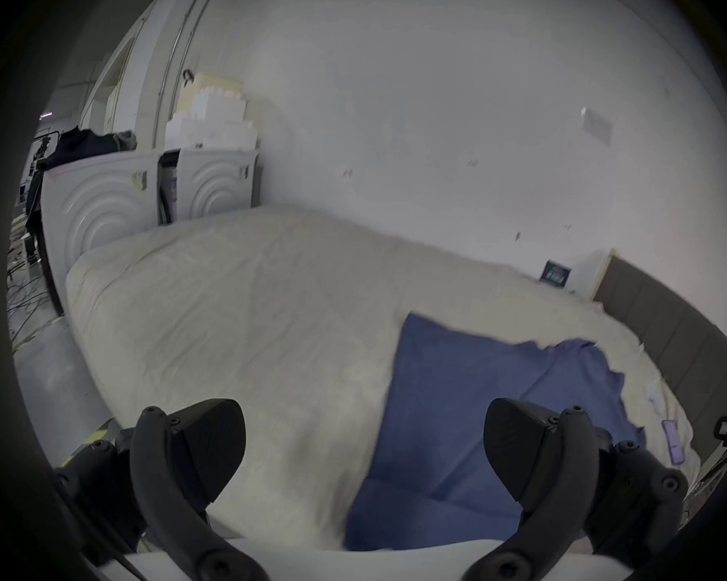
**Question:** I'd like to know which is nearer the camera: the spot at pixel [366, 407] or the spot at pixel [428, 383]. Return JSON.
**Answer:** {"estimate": "spot at pixel [366, 407]"}

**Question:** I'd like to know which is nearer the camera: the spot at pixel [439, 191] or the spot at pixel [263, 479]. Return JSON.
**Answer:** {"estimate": "spot at pixel [263, 479]"}

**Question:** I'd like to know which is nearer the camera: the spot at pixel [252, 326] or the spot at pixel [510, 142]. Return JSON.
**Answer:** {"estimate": "spot at pixel [252, 326]"}

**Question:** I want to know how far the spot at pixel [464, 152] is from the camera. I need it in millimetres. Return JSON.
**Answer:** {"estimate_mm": 964}

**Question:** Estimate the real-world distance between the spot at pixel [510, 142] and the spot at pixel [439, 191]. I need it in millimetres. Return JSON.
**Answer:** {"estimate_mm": 470}

